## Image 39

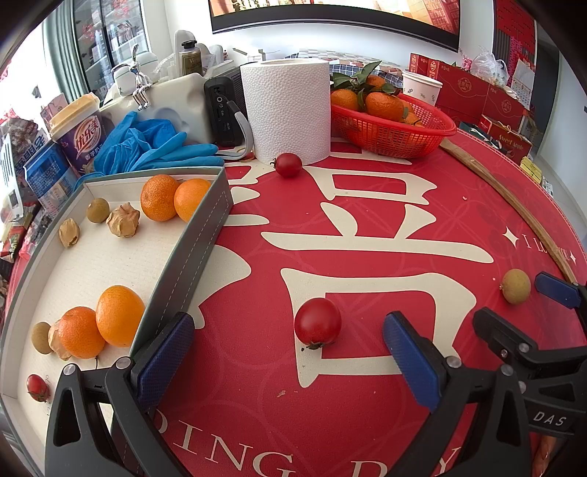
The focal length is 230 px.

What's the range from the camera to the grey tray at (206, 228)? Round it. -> 0.13 m
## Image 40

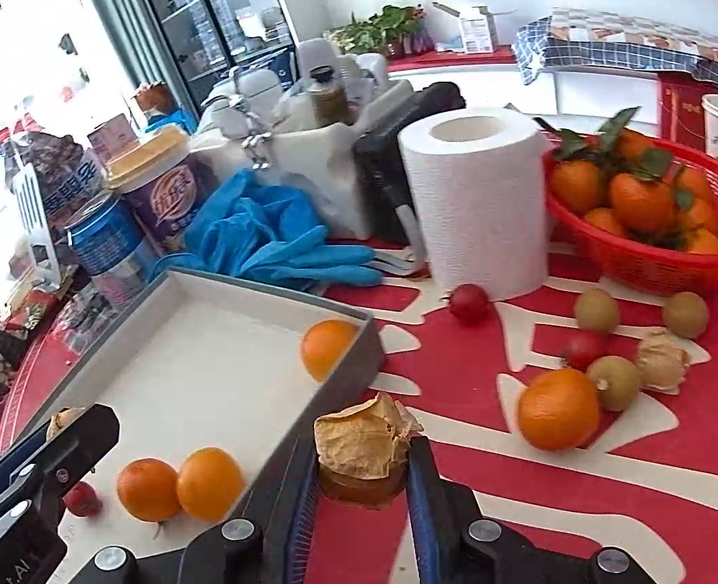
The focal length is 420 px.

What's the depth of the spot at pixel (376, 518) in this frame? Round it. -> 0.17 m
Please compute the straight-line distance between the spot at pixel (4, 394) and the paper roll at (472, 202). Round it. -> 0.60 m
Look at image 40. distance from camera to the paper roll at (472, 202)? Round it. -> 0.21 m
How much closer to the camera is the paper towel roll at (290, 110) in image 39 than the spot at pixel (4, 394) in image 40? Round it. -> 0.25 m
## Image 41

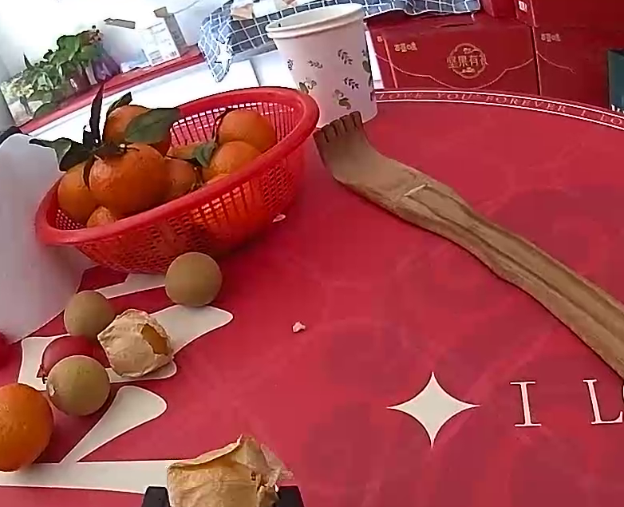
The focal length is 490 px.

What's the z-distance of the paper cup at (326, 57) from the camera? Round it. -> 0.32 m
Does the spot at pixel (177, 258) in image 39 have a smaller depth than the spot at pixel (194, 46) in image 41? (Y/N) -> Y
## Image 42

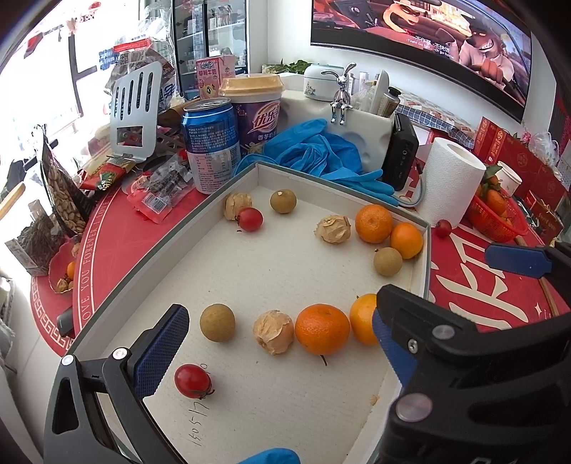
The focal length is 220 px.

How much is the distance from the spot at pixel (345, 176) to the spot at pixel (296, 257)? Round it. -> 0.11 m
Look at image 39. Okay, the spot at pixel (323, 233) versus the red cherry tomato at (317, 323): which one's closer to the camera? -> The red cherry tomato at (317, 323)
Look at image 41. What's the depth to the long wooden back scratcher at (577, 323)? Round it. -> 0.16 m
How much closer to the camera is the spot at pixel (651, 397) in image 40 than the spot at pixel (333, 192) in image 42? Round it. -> 0.05 m
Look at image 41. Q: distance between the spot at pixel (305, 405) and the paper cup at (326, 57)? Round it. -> 0.24 m
